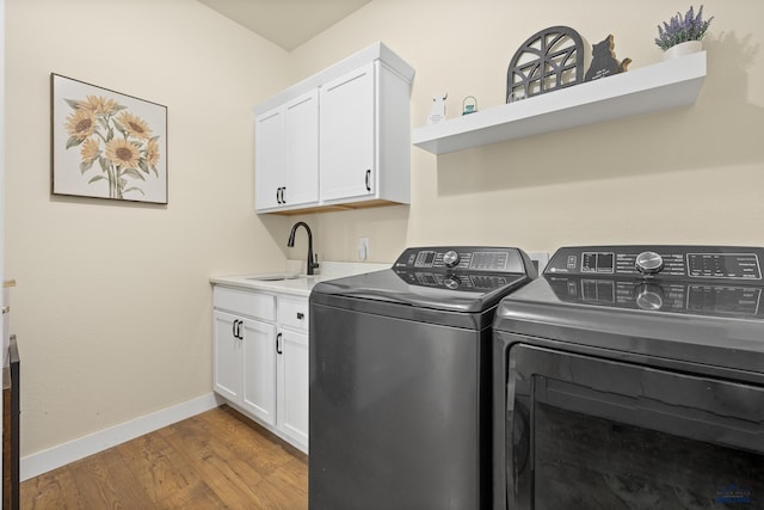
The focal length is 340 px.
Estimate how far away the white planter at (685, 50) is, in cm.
113.5
